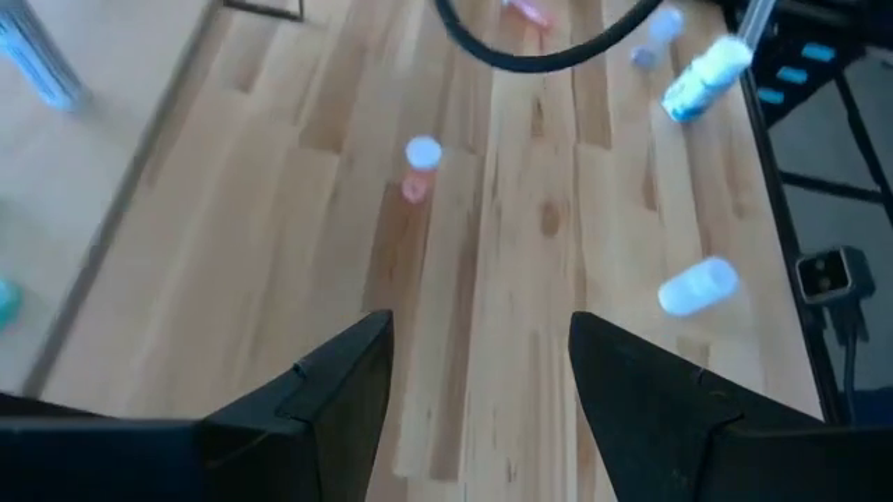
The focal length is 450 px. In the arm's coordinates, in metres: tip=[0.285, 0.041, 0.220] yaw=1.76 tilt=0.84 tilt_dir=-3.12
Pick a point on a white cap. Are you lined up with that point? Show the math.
White cap: at (423, 147)
Going straight down, the gripper lands at: (402, 432)
Offset right in the picture ≈ 0.000 m
Offset up in the picture ≈ 0.198 m
Picture right, in the arm's axes = (cos(yaw), sin(yaw)) = (cos(1.76), sin(1.76)) = (-0.188, 0.982)
Picture up, in the arm's axes = (-sin(yaw), cos(yaw)) = (-0.982, -0.188)
Move = offset right * picture right + offset up * picture up = 0.000 * (-0.188, 0.982) + 0.198 * (-0.982, -0.188) = (-0.194, -0.037) m
Target = tip + move = (0.285, 0.041) + (-0.194, -0.037) = (0.091, 0.004) m
Length of the move = sqrt((-0.194)^2 + (-0.037)^2) = 0.197 m
Lined up (within 0.02 m)? 0.197 >= 0.02, so no
